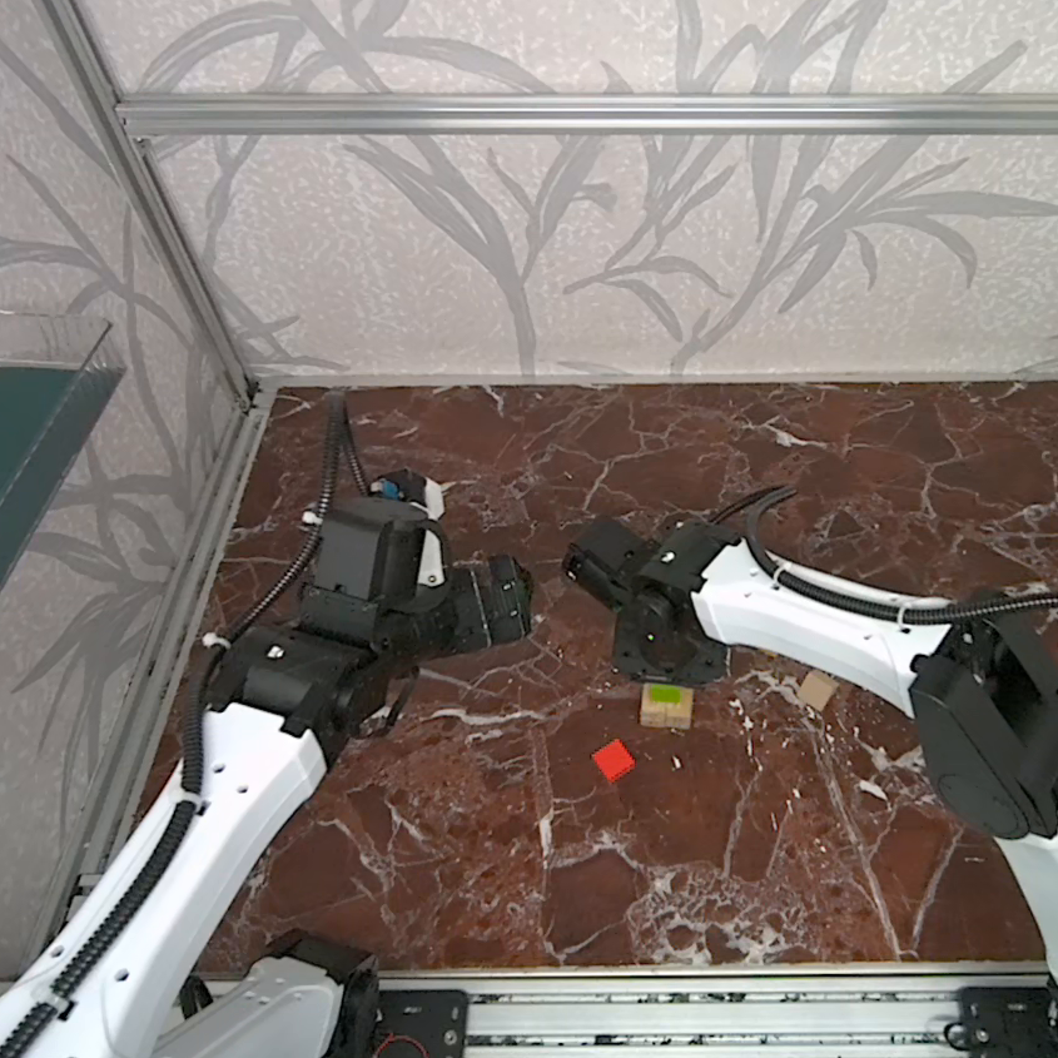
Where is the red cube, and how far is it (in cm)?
(614, 758), 90.4 cm
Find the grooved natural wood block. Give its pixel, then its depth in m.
(660, 705), 0.913 m
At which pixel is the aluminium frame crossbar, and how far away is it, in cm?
(137, 115), 95.6 cm
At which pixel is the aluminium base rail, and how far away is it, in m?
(734, 1034), 0.766 m
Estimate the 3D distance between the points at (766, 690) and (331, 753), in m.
0.528
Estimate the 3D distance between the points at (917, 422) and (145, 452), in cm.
94.5
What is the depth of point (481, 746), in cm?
91.5
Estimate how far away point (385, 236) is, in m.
1.104
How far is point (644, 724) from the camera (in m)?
0.926
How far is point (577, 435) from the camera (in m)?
1.187
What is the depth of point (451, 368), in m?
1.270
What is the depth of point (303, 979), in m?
0.627
